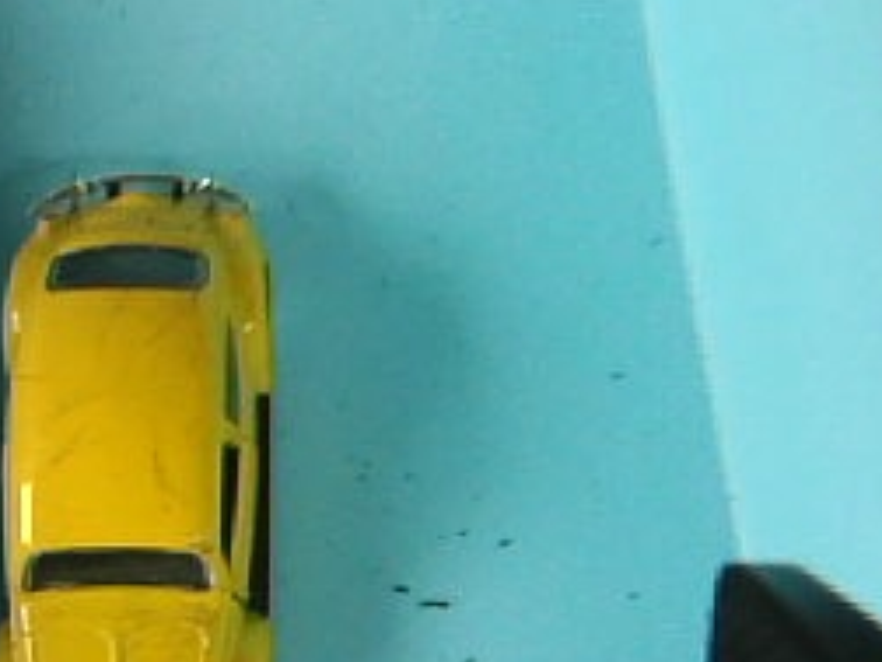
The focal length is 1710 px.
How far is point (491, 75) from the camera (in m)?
0.33
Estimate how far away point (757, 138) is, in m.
0.28
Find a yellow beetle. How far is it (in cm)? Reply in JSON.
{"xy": [131, 656], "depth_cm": 26.1}
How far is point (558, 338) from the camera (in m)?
0.31
